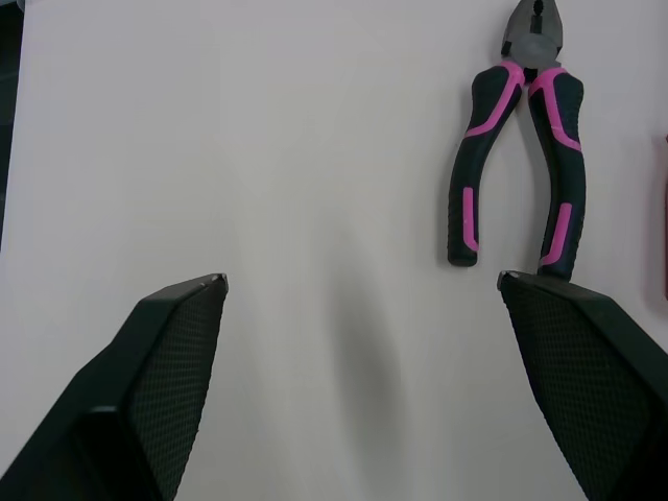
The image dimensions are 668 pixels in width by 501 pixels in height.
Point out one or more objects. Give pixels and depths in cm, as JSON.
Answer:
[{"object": "pliers", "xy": [565, 159], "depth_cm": 17.0}]

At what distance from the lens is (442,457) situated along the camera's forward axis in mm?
156

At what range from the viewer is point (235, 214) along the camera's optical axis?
198 mm

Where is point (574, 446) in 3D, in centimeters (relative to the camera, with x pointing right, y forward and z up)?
(4.3, 7.1, -3.4)

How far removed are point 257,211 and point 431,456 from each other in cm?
13.0

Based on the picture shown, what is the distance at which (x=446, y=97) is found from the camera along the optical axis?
203mm

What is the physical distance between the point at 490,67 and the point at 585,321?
0.177 m

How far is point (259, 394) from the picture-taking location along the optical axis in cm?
17.4

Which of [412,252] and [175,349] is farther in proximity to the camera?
[412,252]

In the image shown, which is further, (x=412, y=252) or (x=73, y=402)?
(x=412, y=252)

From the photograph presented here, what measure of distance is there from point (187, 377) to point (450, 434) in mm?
120

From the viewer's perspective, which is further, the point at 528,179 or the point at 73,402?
the point at 528,179

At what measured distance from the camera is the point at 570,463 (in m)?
0.072

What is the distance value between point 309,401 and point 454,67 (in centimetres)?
17.7

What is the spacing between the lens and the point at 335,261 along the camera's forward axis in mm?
187

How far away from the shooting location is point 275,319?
7.20 inches

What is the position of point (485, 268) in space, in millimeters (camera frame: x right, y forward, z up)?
(68, 178, -8)

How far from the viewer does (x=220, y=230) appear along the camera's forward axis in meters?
0.196
